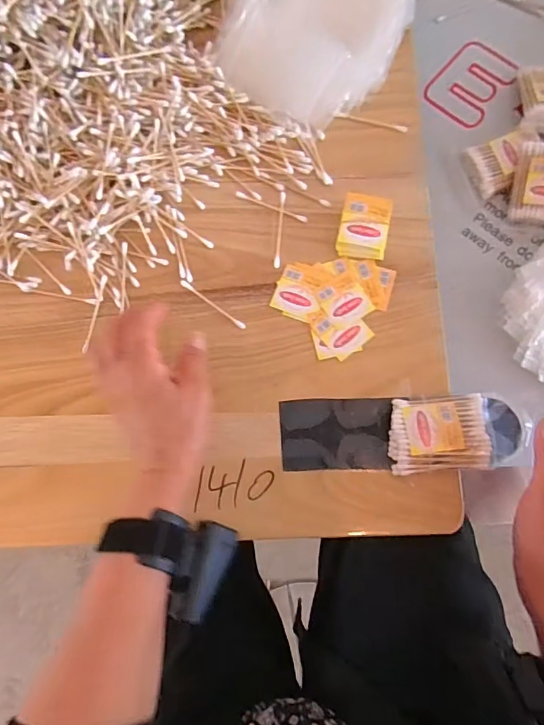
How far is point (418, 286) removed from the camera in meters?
0.423

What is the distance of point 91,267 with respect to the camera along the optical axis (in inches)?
16.38

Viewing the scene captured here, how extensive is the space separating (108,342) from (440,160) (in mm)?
397

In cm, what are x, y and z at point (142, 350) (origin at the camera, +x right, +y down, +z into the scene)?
(-9.1, -0.8, 32.6)

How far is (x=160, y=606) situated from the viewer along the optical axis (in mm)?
293

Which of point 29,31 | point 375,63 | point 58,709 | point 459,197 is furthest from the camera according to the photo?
point 459,197

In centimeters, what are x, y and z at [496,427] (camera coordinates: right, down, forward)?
(18.5, 5.4, 38.9)

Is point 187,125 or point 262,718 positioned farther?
point 187,125

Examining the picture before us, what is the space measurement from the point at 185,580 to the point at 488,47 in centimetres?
61.4

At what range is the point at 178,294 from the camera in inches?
16.44

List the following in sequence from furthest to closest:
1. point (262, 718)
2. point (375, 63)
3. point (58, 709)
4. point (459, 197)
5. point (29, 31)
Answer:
point (459, 197), point (375, 63), point (29, 31), point (262, 718), point (58, 709)

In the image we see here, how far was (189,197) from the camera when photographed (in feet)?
1.419

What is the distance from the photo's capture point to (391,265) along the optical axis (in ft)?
1.397

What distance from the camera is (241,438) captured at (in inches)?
15.43

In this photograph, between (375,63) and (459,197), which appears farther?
(459,197)

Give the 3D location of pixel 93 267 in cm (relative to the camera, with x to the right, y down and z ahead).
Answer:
(-16.0, -8.4, 41.6)

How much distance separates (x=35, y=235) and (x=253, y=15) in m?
0.278

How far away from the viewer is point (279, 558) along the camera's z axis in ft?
2.821

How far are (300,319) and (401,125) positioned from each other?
8.21 inches

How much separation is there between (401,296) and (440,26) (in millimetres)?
339

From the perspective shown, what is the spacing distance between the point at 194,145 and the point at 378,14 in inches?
7.73

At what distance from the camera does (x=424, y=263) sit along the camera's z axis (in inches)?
16.80

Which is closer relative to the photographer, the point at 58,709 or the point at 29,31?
the point at 58,709
